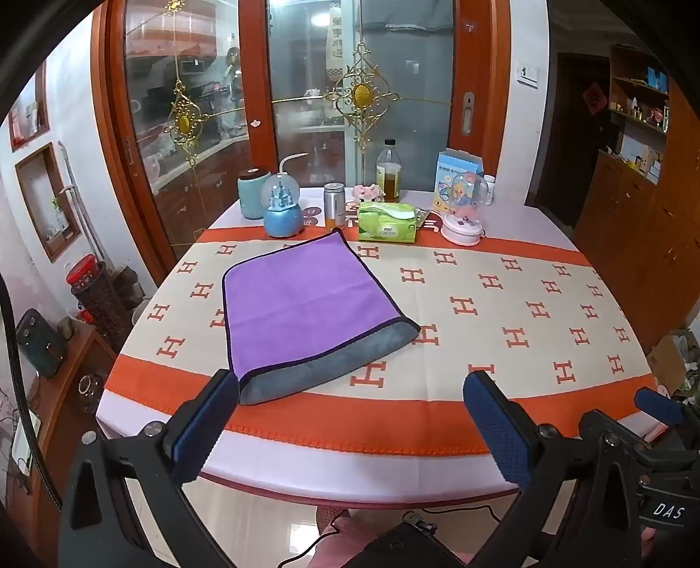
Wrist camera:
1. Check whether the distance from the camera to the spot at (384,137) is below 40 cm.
nope
